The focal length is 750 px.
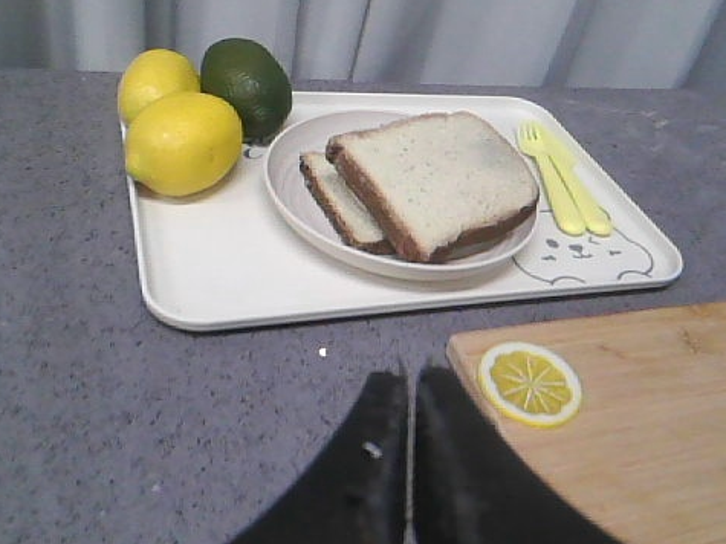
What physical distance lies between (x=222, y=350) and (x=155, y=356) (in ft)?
0.113

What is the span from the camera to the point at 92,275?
0.444 metres

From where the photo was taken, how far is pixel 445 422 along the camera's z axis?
9.9cm

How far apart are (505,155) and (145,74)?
256 mm

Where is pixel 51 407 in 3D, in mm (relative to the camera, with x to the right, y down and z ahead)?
(-149, 64, 374)

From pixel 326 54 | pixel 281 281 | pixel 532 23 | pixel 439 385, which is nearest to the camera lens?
pixel 439 385

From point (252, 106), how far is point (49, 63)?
23.2 cm

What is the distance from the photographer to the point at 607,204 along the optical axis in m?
0.593

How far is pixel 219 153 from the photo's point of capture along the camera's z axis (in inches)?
19.35

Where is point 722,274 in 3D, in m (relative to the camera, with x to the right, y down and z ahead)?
(0.269, 0.002, 0.550)

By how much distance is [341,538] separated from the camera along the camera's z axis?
7.3 centimetres

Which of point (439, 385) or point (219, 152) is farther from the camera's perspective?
point (219, 152)

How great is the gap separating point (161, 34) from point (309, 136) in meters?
0.193

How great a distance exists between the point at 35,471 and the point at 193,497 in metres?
0.070

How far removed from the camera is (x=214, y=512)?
34.5 centimetres

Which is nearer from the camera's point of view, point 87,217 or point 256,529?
point 256,529

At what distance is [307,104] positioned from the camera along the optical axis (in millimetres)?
632

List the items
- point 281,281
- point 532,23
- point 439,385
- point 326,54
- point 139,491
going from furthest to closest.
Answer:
point 532,23
point 326,54
point 281,281
point 139,491
point 439,385

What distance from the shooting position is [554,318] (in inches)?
18.89

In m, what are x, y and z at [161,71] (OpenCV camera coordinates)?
(-0.139, -0.139, 0.525)

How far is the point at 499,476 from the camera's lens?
84 millimetres

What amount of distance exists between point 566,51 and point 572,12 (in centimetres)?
5.2

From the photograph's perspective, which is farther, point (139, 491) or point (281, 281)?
point (281, 281)
